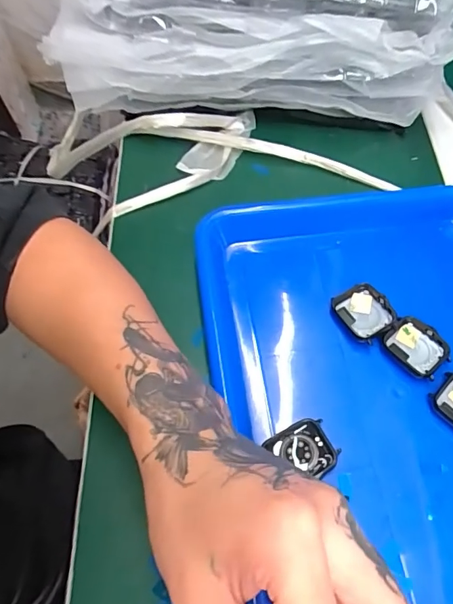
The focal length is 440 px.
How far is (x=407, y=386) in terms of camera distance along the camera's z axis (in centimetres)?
29.3

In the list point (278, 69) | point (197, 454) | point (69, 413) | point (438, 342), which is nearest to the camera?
point (197, 454)

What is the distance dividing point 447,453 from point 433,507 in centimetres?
3.6

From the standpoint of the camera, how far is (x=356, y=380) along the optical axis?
0.997 ft

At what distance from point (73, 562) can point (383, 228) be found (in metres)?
0.329

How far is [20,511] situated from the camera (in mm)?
385

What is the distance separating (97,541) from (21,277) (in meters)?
0.165

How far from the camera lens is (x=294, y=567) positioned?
0.134 meters

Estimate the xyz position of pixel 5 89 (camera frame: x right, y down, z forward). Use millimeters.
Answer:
(-580, -574, 1417)

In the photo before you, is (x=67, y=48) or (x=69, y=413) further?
(x=69, y=413)

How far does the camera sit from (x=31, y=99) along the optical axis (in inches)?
62.18

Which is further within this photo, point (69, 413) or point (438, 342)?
point (69, 413)

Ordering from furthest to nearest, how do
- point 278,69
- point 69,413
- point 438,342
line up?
1. point 69,413
2. point 278,69
3. point 438,342

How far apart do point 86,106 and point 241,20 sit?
15.7cm

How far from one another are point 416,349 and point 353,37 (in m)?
0.259

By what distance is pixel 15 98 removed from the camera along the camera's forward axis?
1466mm

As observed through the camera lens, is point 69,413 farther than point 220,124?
Yes

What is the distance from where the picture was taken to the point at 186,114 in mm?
427

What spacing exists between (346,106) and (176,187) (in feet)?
0.595

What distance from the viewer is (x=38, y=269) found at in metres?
0.290

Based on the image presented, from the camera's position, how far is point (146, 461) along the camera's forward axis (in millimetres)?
199

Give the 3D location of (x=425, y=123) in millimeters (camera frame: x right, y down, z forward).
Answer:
(204, -173, 423)

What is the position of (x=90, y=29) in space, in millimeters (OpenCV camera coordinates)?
(-102, -221, 413)
